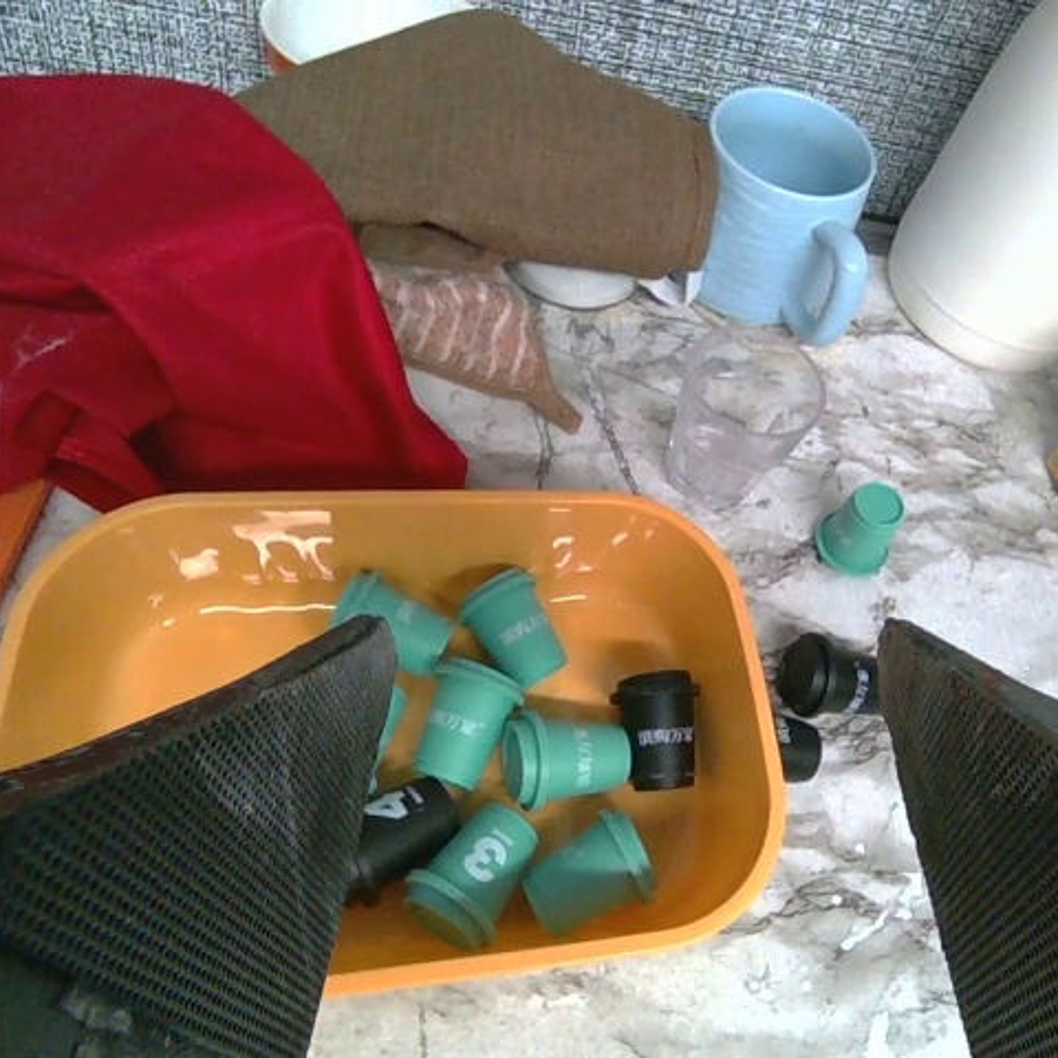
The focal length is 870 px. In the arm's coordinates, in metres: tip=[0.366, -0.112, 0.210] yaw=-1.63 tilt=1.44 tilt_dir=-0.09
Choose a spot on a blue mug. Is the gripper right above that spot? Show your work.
Blue mug: pixel (785, 263)
Going straight down, the gripper lands at: (513, 850)
Offset right in the picture ≈ 0.117 m
Offset up in the picture ≈ 0.289 m
Picture right, in the arm's axes = (cos(yaw), sin(yaw)) = (cos(-1.63), sin(-1.63)) = (-0.059, -0.998)
Picture up, in the arm's axes = (-sin(yaw), cos(yaw)) = (0.998, -0.059)
Move = offset right · picture right + offset up · picture up = 0.117 · (-0.059, -0.998) + 0.289 · (0.998, -0.059) = (0.282, -0.134) m
Goal = tip + move = (0.366, -0.112) + (0.282, -0.134) = (0.648, -0.246) m
Distance to move = √(0.282² + (-0.134)²) = 0.312 m
Lined up (within 0.02 m)? 0.312 ≥ 0.02, so no
